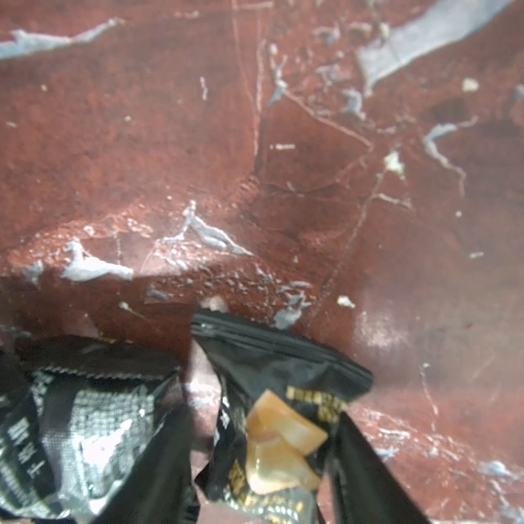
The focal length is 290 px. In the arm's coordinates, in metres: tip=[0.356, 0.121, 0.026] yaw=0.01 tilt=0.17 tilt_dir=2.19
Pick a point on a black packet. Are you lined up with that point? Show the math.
Black packet: at (36, 435)
Going straight down, the gripper lands at: (263, 390)
Offset right in the picture ~ -0.069 m
Offset up in the picture ~ 0.000 m
Picture right, in the arm's axes = (cos(yaw), sin(yaw)) = (cos(0.01), sin(0.01)) = (1.000, 0.010)
Picture up, in the arm's axes = (-sin(yaw), cos(yaw)) = (-0.010, 1.000)
Move = offset right * picture right + offset up * picture up = -0.069 * (1.000, 0.010) + 0.000 * (-0.010, 1.000) = (-0.069, -0.001) m
Target = tip + move = (0.356, 0.121) + (-0.069, -0.001) = (0.287, 0.120) m
Length of the move = sqrt((-0.069)**2 + (-0.001)**2) = 0.069 m
Lined up (within 0.02 m)? 0.069 >= 0.02, so no
